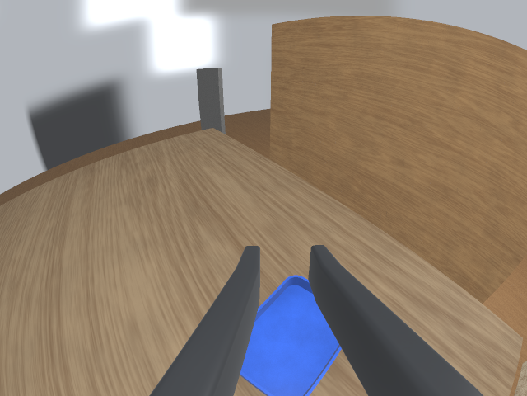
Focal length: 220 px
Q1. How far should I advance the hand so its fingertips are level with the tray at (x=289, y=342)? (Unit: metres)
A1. 0.065

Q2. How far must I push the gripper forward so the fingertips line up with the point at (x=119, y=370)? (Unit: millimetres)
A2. 13

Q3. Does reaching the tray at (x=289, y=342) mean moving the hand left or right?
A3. right

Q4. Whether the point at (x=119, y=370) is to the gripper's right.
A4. Nope

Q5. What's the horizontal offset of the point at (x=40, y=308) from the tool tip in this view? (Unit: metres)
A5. left: 0.337

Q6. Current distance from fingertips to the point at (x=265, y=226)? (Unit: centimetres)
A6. 24.2

